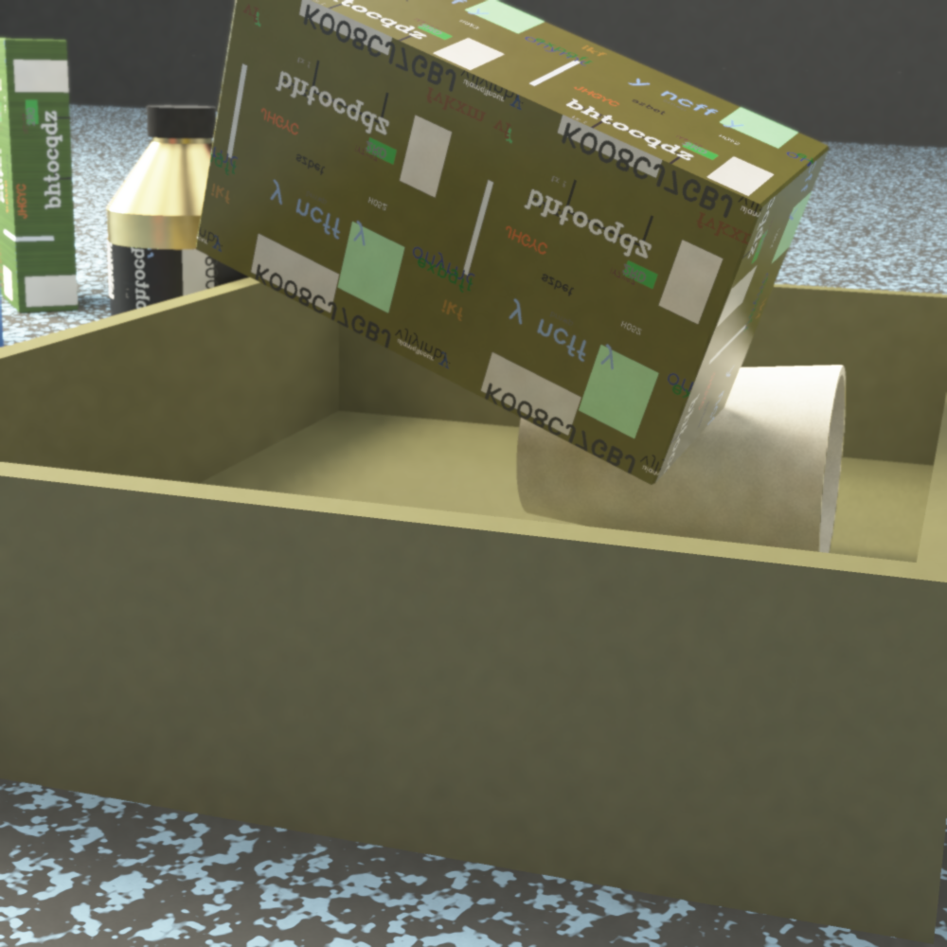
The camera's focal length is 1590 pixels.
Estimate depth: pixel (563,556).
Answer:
320 millimetres
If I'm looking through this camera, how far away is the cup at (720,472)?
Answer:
503 millimetres
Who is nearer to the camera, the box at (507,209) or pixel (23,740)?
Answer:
Pixel (23,740)
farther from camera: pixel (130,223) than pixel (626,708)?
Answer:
Yes
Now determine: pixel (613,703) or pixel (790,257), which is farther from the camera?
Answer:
Pixel (790,257)
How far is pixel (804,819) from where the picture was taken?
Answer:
317 millimetres
